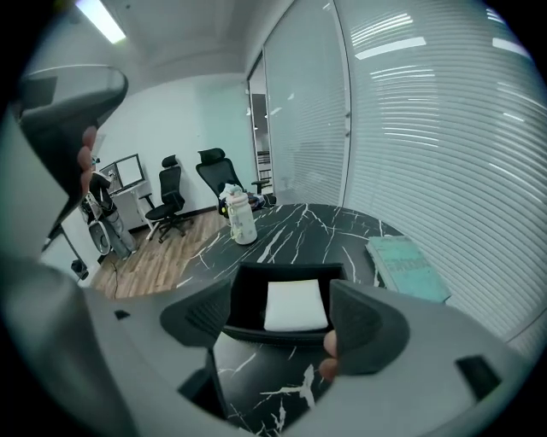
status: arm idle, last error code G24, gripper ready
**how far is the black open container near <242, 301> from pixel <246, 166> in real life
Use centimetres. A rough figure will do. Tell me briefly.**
Straight-line distance, pixel <246, 166> to the black open container near <242, 301>: 243 cm.

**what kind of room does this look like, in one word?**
office

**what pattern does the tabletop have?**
white marble-like veins on black

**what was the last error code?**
the last error code was G24.

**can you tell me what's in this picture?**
a gripper is held over a dark table with a black container holding something white, a light-colored bottle and a teal item, with desk chairs and a glass wall behind.

